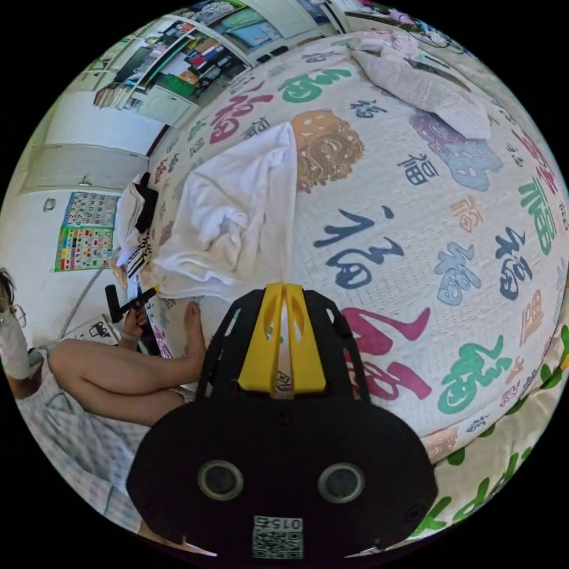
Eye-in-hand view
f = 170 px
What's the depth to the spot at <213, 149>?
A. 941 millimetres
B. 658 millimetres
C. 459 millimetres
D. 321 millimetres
D

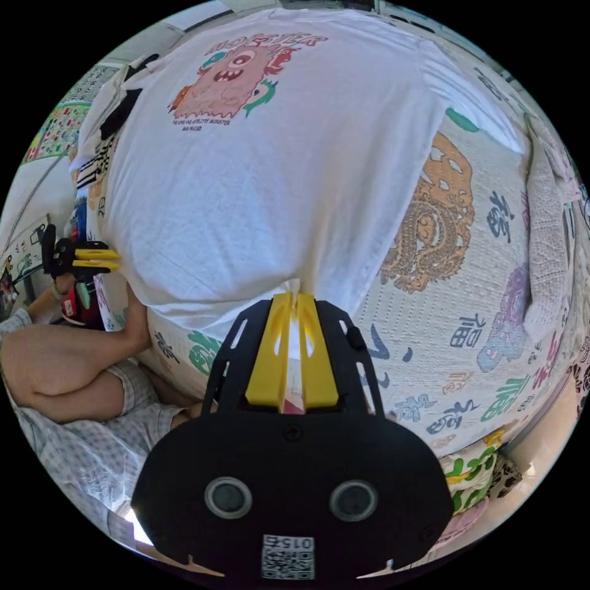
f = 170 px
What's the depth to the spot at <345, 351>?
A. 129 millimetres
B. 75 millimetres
B

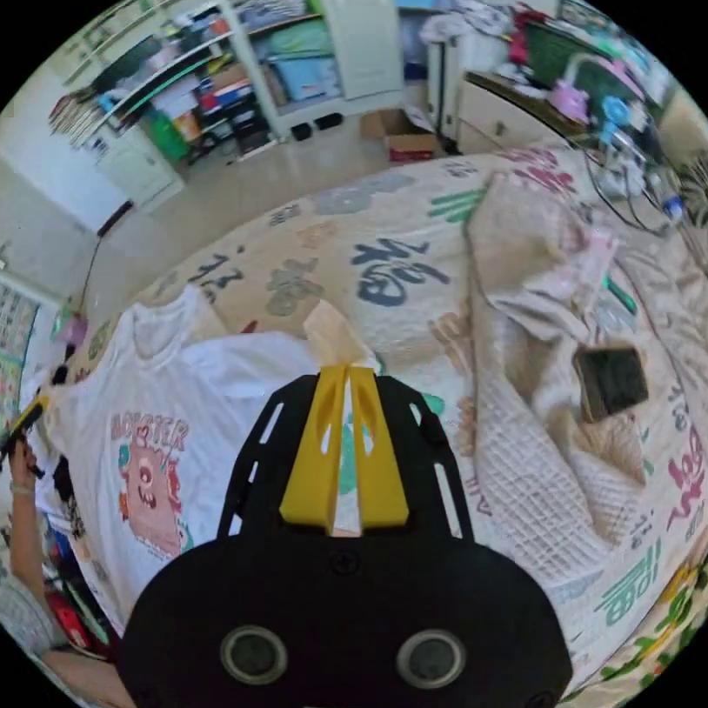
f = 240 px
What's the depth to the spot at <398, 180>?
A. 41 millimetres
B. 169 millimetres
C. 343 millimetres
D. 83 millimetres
C

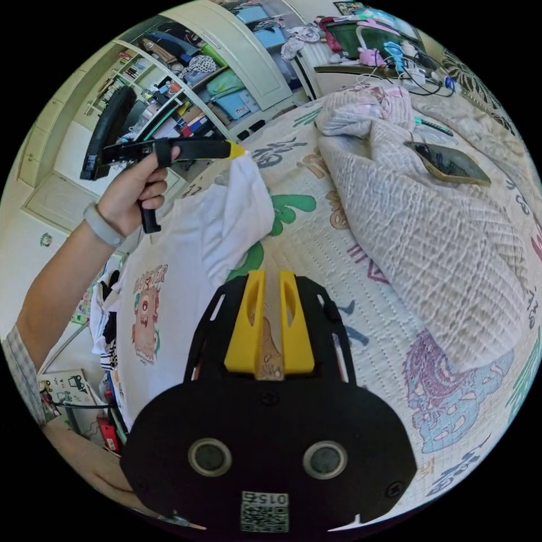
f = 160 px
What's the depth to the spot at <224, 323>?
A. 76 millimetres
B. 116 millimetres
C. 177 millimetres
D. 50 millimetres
A

